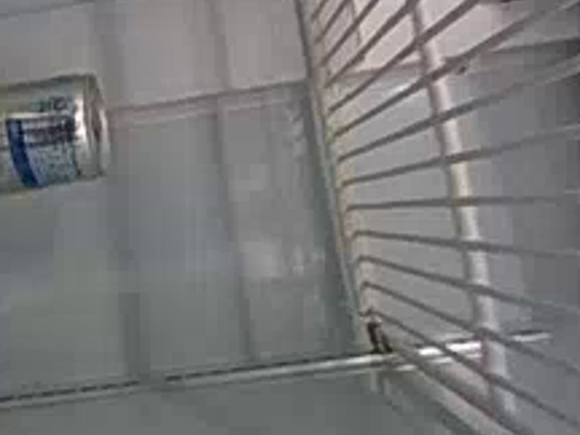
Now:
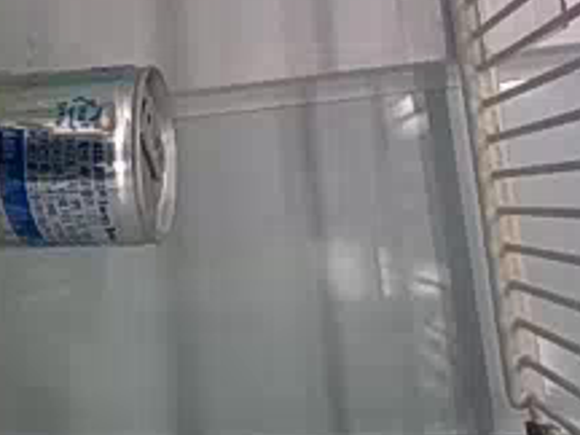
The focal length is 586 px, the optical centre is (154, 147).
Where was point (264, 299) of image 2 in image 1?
[189, 258]
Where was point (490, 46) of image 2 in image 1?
[331, 70]
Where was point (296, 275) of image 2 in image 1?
[211, 239]
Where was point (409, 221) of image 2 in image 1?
[288, 195]
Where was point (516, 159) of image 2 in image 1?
[352, 145]
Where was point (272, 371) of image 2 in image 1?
[197, 311]
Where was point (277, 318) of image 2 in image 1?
[199, 271]
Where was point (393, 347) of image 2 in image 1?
[281, 286]
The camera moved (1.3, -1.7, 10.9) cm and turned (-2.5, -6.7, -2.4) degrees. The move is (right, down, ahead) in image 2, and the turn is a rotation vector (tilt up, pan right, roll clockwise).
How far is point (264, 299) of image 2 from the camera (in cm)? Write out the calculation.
Match in image 1: (189, 258)
Lens distortion: small
Corrected for the turn = (189, 258) rotated by (2.5, 6.7, 2.4) degrees = (254, 236)
Shift in y = 236 − 299 = -63 px
Pixels from centre = 236 − 147 = 89 px
Depth = (focal length × move down − pixels from centre × move ahead) / shift = (586 × (-1.7) − 89 × 10.9) / (-63) = (-996.2 − 970.1) / (-63) = -1966.3 / (-63) = 31.2 cm
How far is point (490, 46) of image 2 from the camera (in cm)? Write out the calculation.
Match in image 1: (331, 70)
Lens distortion: small
Corrected for the turn = (331, 70) rotated by (2.5, 6.7, 2.4) degrees = (414, 49)
Shift in x = 414 − 490 = -76 px
Pixels from centre = 414 − 154 = 260 px
Depth = (focal length × move right − pixels from centre × move ahead) / shift = (586 × 1.3 − 260 × 10.9) / (-76) = (761.8 − 2834) / (-76) = -2072.2 / (-76) = 27.3 cm
